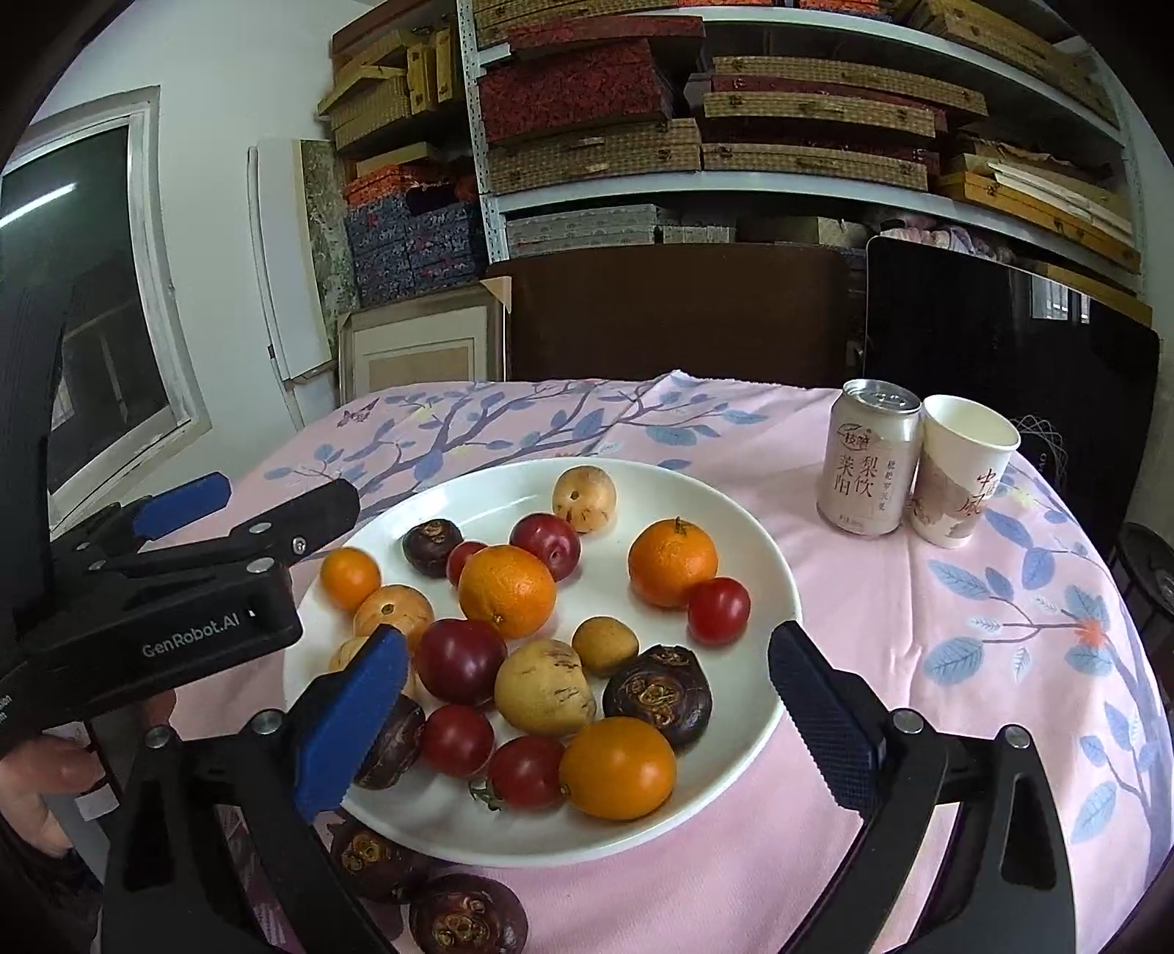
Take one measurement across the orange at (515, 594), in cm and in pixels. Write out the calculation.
Physical span ≈ 4.6 cm
Endpoints: (464, 566), (550, 614)
Span in pixels = sqrt((550 - 464)^2 + (614 - 566)^2) = 98 px
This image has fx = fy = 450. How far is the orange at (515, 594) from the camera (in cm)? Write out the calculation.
Distance from the camera = focal length * physical span / span in pixels = 450 * 4.6 / 98 = 21.1 cm
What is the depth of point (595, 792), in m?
0.12
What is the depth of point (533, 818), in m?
0.14
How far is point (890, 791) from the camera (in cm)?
4.9
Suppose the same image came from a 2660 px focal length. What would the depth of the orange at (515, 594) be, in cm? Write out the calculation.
Distance from the camera = focal length * physical span / span in pixels = 2660 * 4.6 / 98 = 124.9 cm
